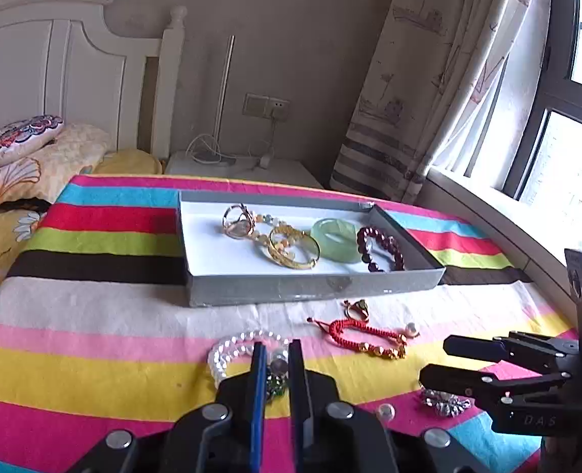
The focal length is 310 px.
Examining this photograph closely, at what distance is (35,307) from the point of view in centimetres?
19.1

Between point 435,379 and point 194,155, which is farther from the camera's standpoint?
point 194,155

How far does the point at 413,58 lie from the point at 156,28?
880 millimetres

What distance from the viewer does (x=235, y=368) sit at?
199 mm

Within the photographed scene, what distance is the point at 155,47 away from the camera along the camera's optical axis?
87.5 centimetres

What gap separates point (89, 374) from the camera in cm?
16.2

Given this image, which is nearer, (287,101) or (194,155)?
(194,155)

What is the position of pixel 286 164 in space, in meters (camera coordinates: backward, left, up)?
(-1.208, 0.015, 0.285)

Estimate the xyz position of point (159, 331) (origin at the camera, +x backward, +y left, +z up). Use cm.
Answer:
(-21.3, 9.9, -7.0)

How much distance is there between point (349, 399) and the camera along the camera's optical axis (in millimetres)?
198

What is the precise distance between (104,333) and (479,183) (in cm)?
106.5

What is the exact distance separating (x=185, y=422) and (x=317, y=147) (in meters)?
1.29

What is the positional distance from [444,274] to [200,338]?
338mm

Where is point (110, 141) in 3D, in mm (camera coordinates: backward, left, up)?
(-972, 647, 368)

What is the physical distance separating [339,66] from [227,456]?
1.31m

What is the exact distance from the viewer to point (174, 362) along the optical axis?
7.60 inches

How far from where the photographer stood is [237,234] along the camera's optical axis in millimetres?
348

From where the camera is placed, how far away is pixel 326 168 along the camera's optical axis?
4.388 feet

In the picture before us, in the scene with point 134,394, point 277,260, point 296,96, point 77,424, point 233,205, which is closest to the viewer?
point 77,424

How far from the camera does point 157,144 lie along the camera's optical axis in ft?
3.44

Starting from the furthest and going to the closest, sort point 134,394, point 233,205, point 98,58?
point 98,58, point 233,205, point 134,394

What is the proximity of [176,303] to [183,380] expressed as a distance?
0.249ft

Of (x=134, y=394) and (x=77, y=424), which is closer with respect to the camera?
(x=77, y=424)
